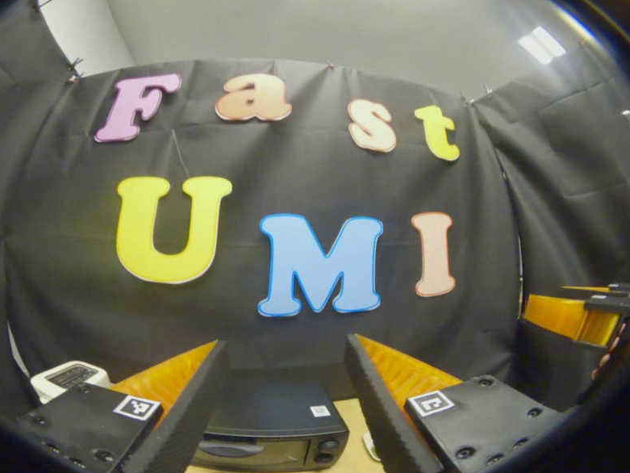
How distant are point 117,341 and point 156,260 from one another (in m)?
0.32

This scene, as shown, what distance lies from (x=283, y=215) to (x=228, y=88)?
1.753 ft

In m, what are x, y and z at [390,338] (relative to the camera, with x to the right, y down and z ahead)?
(0.236, 0.351, 0.709)

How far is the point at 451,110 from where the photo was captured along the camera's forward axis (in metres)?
0.90

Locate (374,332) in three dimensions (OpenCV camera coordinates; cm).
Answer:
(18.4, 32.1, 70.6)

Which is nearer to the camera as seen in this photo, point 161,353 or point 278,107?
point 161,353

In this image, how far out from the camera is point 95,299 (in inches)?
20.36

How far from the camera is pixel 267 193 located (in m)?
0.69

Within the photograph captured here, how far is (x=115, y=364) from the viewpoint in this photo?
51.2 cm

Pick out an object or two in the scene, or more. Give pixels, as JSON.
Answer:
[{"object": "closed black electric oven", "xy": [269, 430]}]

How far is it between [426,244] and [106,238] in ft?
3.12

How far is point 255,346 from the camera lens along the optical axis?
62.4cm

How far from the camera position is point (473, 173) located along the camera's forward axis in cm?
83.8

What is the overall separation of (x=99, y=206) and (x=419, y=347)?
1090 mm

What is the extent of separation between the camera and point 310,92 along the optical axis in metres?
0.77

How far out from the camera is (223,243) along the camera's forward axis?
0.64m

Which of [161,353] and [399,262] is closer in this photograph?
[161,353]
